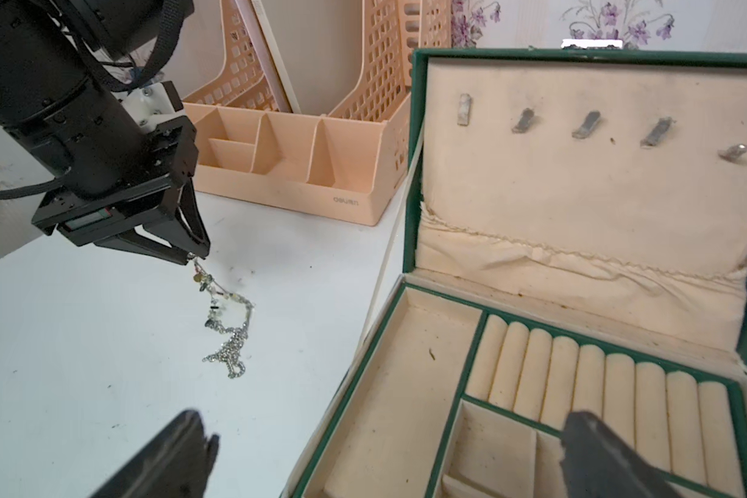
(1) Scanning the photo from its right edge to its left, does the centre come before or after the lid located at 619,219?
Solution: After
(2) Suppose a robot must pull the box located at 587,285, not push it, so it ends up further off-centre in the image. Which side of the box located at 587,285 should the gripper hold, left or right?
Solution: Right
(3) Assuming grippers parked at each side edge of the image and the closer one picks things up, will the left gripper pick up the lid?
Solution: No
